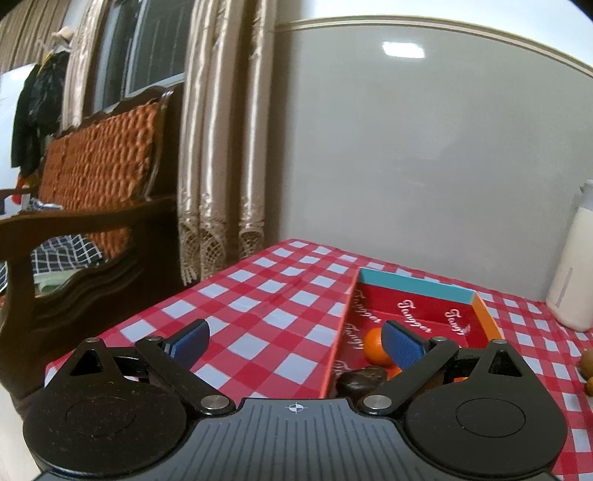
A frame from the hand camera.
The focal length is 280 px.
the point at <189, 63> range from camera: 20.4 in
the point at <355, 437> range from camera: 1.9 in
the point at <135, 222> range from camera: 21.9 in
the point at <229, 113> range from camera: 20.3 in
